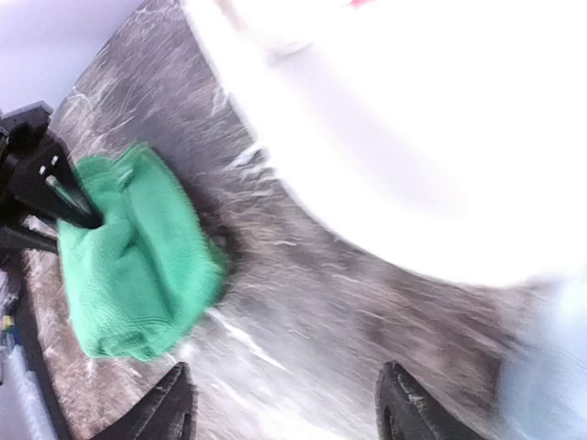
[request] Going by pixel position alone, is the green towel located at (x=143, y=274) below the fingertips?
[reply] no
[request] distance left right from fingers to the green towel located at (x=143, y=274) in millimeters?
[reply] left by 87
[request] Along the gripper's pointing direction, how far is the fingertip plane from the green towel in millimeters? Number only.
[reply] 84
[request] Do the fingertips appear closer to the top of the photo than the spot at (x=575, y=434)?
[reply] yes
